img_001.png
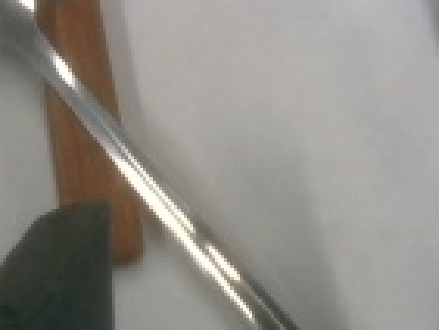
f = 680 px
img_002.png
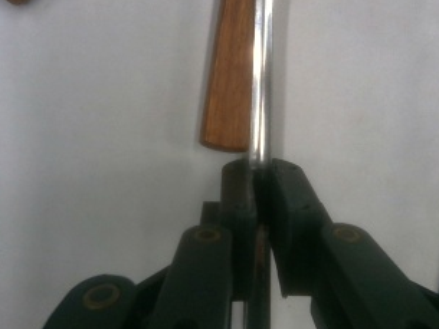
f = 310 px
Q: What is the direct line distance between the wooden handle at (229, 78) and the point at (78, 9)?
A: 2.1 in
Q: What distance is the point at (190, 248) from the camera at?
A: 2.5 in
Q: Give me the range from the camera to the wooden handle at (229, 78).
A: 3.8 in
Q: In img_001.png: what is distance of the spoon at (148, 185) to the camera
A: 5.9 in
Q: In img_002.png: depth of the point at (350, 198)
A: 4.5 in
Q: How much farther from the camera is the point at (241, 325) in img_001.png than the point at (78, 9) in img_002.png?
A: 1.9 in
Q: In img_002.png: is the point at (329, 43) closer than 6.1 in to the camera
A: yes
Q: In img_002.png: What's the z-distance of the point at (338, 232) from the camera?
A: 2.6 in
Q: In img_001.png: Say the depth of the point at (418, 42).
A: 6.4 in
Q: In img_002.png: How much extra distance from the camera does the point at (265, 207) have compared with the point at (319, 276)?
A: 0.9 in
